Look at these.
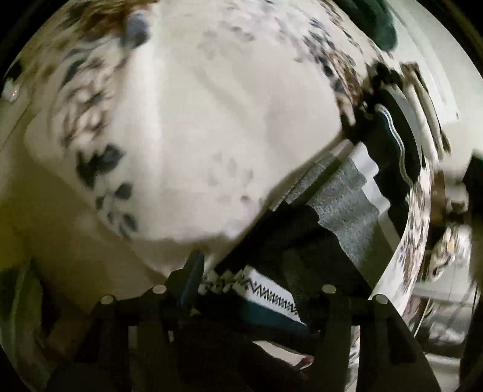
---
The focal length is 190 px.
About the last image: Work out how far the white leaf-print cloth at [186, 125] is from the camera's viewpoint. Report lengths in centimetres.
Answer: 13.3 cm
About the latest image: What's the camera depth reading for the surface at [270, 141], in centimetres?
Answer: 15.9 cm
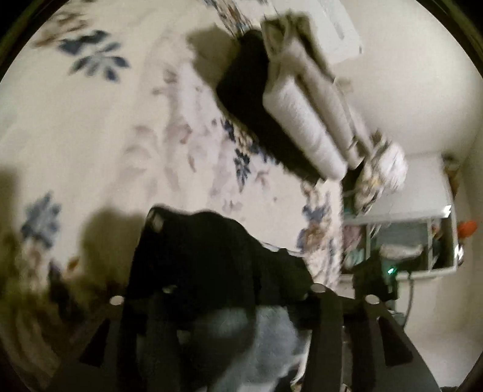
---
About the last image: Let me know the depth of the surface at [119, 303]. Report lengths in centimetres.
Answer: 6.8 cm
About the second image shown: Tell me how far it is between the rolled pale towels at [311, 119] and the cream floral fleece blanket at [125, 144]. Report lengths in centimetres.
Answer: 21.9 cm
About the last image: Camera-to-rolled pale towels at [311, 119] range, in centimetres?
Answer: 22.5 cm
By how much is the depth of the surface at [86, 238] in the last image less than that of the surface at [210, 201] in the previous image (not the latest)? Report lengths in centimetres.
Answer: 5.8 cm
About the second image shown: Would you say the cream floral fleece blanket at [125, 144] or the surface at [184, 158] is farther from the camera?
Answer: The surface at [184, 158]
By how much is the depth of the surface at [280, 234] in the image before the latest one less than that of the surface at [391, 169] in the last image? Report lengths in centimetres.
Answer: 118.9 cm
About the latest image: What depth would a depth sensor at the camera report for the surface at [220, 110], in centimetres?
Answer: 19.7 cm
